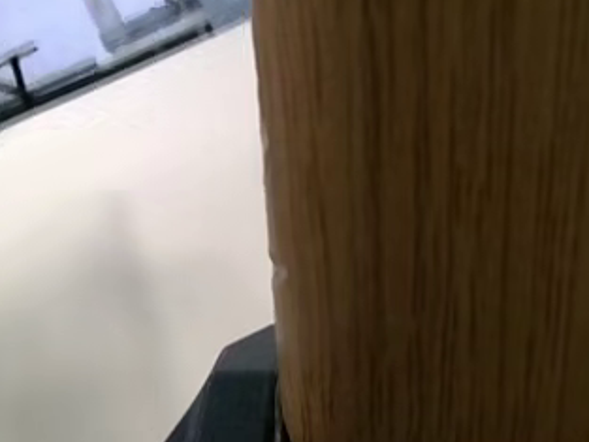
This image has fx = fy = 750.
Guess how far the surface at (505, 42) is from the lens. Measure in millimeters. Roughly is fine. 53 mm
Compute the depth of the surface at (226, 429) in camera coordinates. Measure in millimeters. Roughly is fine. 67 mm
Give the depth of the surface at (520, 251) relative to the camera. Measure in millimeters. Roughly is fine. 56 mm
